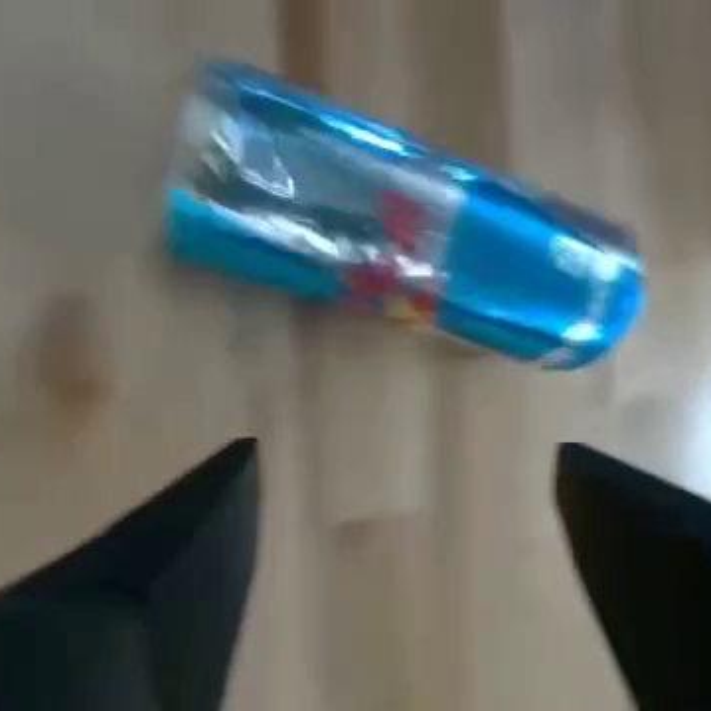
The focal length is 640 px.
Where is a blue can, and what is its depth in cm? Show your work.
Position in the image: (322, 208)
Endpoints: (378, 311), (430, 149)
Span in the image = √((430 − 378)² + (311 − 149)²) = 170 px
Real span ≈ 4.5 cm
Distance = focal length × real span / span in the image = 640 × 4.5 / 170 = 16.9 cm
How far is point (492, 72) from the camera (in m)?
0.235
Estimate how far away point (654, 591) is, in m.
0.075
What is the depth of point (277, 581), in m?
0.193
